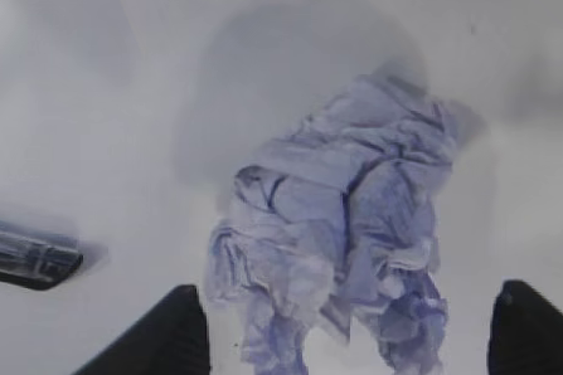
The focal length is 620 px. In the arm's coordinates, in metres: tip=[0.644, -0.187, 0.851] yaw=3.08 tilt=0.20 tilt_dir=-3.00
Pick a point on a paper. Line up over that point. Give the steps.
Paper: pixel (339, 224)
Spot straight below the gripper: (333, 267)
Gap right in the picture: about 0.002 m
Gap up in the picture: about 0.009 m
Picture right, in the arm's axes = (cos(yaw), sin(yaw)) = (cos(3.08), sin(3.08)) = (-0.998, 0.062)
Picture up, in the arm's axes = (-sin(yaw), cos(yaw)) = (-0.062, -0.998)
Move = gap right * picture right + gap up * picture up = 0.002 * (-0.998, 0.062) + 0.009 * (-0.062, -0.998) = (-0.003, -0.009) m
New position = tip + move = (0.644, -0.187) + (-0.003, -0.009) = (0.641, -0.196) m
Length of the move = sqrt((-0.003)^2 + (-0.009)^2) = 0.009 m
Lined up before the move (within 0.02 m)? 0.009 < 0.02, so yes
